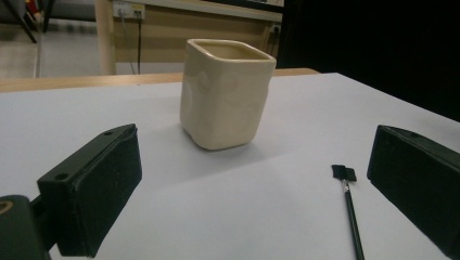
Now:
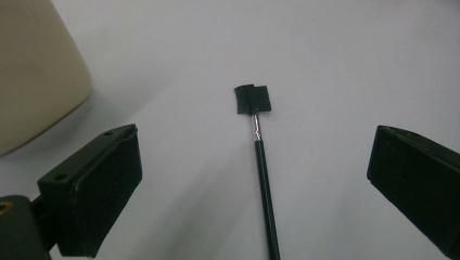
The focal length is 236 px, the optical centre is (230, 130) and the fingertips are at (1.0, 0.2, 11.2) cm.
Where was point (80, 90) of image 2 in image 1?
[249, 136]
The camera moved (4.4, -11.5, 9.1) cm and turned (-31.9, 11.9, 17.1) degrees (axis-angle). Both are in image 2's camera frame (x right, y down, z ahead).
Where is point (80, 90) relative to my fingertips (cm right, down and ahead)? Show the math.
Same point in image 1: (249, 136)
Lens distortion: small
Without the rotation = (249, 136) rotated by (31.9, -11.9, -17.1) degrees = (177, -6)
Shift in x = 177 − 80 = 97 px
Pixels from centre = 177 − 230 = -53 px
Depth = (focal length × move right − pixels from centre × move ahead) / shift = (236 × 4.4 − (-53) × 9.1) / 97 = (1038.4 − (-482.3)) / 97 = 1520.7 / 97 = 15.7 cm
Right of the camera = (x − centre x) × depth / focal length = (80 − 230) × 15.7 / 236 = -10.0 cm
Down from the camera = (y − centre y) × depth / focal length = (90 − 130) × 15.7 / 236 = -2.7 cm
From the fingertips = (right, down, depth) − fingertips = (-10.0, -2.7, 15.7) − (1.0, 0.2, 11.2) = (-11.0, -2.9, 4.5) cm
Between the fingers? no
